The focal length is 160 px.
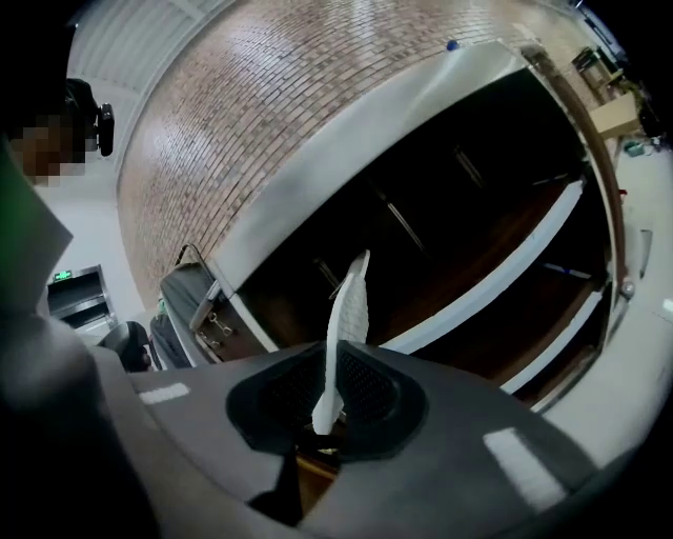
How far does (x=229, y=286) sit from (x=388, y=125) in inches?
13.56

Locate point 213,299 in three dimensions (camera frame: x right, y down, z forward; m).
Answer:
(-0.262, 0.072, 0.288)

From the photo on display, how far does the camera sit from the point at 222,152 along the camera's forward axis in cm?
73.0

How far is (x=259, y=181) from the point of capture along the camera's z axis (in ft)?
2.371

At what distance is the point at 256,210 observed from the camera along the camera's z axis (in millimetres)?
212

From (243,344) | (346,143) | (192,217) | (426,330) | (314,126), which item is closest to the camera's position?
(346,143)

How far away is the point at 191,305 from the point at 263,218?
0.655 meters

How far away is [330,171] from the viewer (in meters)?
0.180

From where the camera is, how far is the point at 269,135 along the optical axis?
2.152 ft

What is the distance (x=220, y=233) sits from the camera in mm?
845

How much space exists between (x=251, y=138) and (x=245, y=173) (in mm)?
205

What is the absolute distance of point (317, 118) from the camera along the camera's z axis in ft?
1.951

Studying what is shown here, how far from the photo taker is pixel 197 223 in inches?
34.68

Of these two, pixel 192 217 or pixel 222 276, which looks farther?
pixel 192 217

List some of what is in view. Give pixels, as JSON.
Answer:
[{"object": "slipper", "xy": [349, 316]}]

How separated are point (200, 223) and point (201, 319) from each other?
3.004ft

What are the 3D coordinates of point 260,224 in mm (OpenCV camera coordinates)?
(-111, -60, 216)

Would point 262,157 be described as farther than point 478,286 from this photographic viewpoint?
Yes
